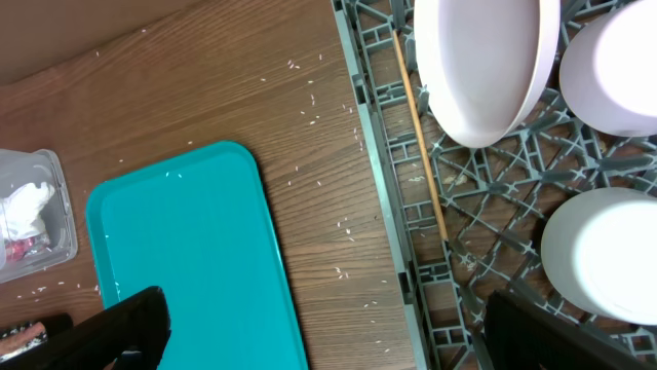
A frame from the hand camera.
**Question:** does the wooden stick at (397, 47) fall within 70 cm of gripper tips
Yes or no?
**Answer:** Yes.

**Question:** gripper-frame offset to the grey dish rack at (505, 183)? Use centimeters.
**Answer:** 19.2 cm to the right, 7.7 cm down, 25.5 cm forward.

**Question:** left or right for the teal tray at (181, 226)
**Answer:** Left.

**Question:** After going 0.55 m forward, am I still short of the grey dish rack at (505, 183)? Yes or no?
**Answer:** No.

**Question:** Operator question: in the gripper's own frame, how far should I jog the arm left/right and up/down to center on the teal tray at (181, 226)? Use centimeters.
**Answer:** 21.2 cm to the left, 18.5 cm down.

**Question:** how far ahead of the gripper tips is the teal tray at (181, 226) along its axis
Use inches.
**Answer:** 13.4 in.

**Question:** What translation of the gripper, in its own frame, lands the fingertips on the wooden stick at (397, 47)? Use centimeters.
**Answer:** 8.0 cm to the right, 5.5 cm up, 33.8 cm forward.

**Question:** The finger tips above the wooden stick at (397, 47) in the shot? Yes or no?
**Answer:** No.

